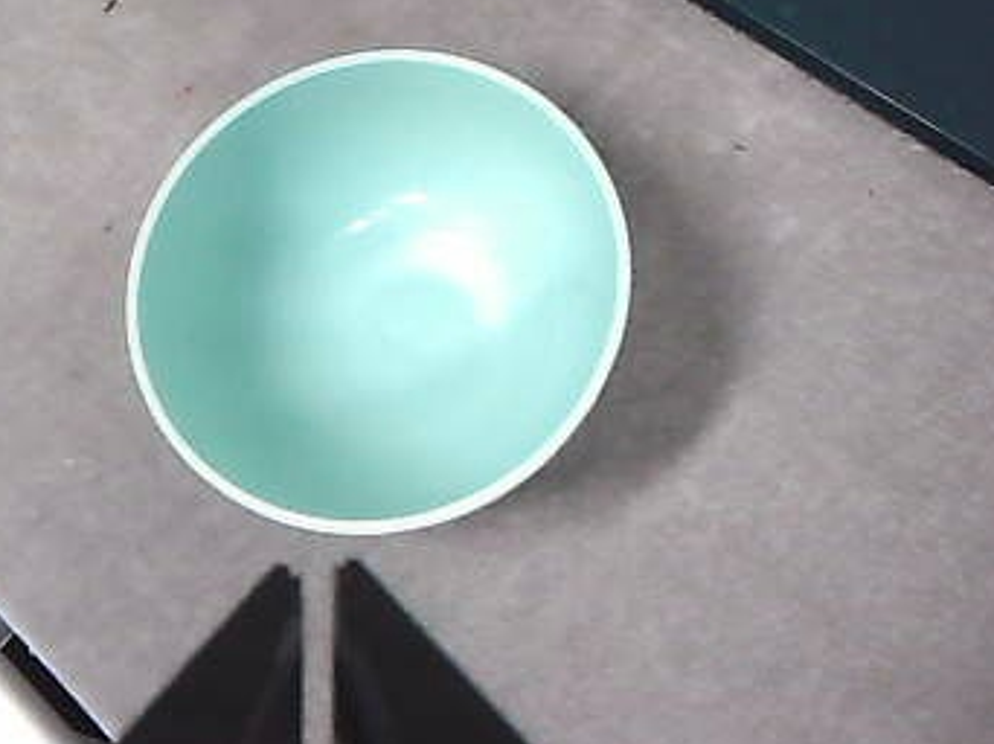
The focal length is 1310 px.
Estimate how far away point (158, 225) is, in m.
0.325
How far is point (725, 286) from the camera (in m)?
0.341
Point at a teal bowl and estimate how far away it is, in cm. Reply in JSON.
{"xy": [382, 280], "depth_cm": 35.8}
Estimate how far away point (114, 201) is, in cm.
39.4
